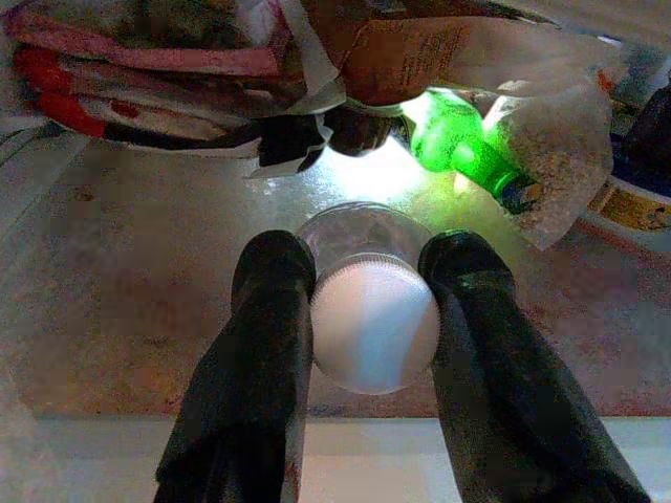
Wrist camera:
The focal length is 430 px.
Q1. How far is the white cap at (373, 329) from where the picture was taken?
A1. 8.2 cm

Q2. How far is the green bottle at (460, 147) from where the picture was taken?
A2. 36.2 cm

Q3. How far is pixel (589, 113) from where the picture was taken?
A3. 33.6 cm

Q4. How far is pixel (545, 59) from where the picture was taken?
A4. 32.2 cm

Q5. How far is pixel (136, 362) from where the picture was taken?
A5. 17.3 cm

